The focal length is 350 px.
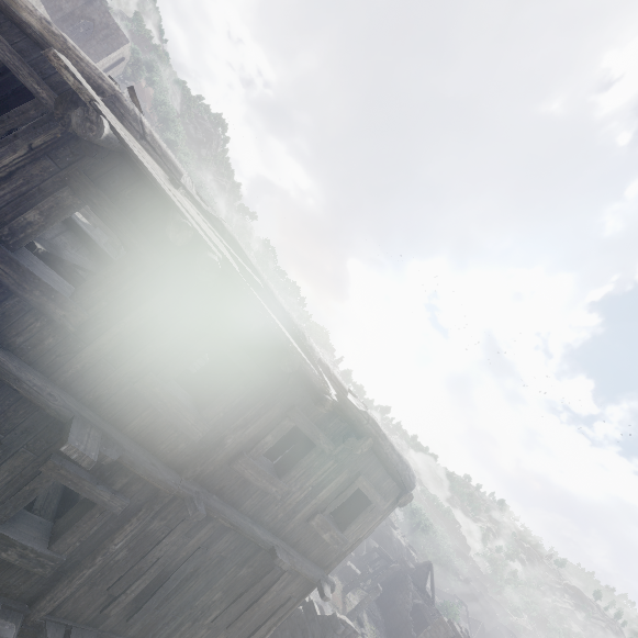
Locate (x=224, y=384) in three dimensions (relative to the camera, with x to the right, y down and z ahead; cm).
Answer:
(-151, 104, 548)

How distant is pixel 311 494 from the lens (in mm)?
6830

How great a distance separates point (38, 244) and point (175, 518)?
5.84 m

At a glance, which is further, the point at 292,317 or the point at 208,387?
the point at 208,387

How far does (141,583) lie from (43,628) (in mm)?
1339

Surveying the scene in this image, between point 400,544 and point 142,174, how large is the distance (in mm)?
70554

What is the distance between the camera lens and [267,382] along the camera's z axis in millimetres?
5666

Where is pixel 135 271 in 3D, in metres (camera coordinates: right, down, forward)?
(-2.31, -0.59, 4.31)

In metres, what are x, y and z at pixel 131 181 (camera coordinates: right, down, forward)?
(-2.20, -1.60, 3.99)

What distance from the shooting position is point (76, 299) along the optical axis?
4.07 meters

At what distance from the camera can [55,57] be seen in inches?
116

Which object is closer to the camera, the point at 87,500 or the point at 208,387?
the point at 87,500

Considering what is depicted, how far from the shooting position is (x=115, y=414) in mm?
4741

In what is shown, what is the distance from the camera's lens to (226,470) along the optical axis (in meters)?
5.83

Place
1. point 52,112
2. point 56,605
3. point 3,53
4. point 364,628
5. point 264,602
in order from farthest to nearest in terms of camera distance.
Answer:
point 364,628
point 264,602
point 56,605
point 3,53
point 52,112

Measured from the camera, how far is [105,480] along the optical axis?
4961mm

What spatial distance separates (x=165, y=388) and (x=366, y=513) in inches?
209

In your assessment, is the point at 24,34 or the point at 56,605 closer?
the point at 24,34

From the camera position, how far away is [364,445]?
692 cm

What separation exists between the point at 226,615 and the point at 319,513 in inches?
106

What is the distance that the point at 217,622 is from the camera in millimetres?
6820

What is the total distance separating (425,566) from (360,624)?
21.4m

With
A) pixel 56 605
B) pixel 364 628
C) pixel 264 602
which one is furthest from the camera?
pixel 364 628
